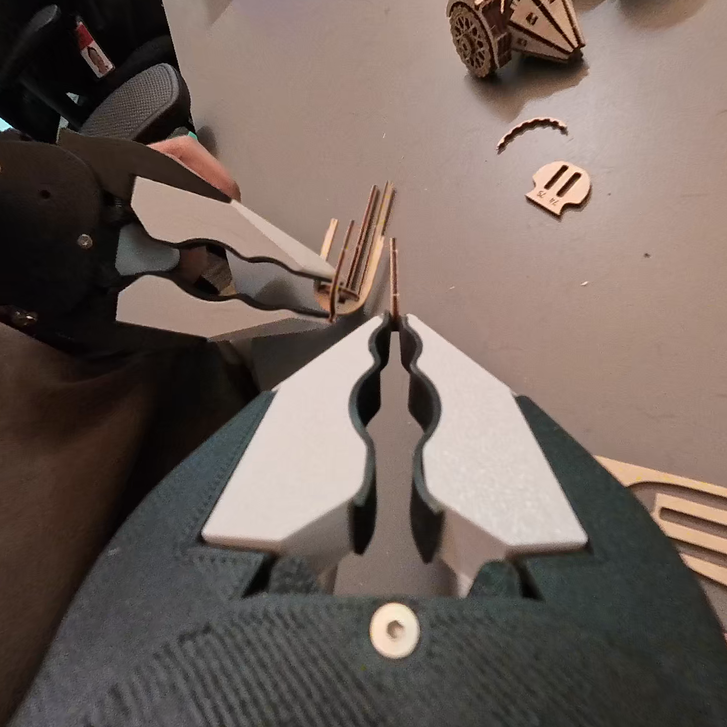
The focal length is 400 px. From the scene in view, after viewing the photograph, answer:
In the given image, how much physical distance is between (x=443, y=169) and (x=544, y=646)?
0.717ft

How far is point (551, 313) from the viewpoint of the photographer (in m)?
0.165

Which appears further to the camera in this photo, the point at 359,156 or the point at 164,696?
the point at 359,156

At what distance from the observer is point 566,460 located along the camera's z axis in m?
0.075

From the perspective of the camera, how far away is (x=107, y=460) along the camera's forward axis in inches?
9.14

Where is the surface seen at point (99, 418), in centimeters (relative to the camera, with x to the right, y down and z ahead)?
(-14.5, 2.9, 24.0)

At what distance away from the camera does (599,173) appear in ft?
0.544

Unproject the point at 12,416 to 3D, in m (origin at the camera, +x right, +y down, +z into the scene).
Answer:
(-0.184, 0.027, 0.233)

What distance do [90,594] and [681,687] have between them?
0.078m

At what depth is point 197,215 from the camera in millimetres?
191

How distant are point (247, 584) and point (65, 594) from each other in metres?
0.192

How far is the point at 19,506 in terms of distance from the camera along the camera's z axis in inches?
8.24

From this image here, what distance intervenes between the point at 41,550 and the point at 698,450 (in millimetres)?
275

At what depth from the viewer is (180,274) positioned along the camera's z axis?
23.9cm

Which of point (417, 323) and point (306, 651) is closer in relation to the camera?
point (306, 651)

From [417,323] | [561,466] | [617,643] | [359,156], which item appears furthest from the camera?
[359,156]

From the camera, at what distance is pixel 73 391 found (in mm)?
252

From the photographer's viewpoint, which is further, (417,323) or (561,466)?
(417,323)

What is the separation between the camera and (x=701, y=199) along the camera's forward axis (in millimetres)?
142

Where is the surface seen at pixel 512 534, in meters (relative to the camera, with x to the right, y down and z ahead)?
(0.024, 0.027, 0.064)

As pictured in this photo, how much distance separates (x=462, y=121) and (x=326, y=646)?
241 mm

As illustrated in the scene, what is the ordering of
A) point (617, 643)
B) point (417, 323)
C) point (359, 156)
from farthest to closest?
1. point (359, 156)
2. point (417, 323)
3. point (617, 643)

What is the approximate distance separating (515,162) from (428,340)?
13.2 centimetres
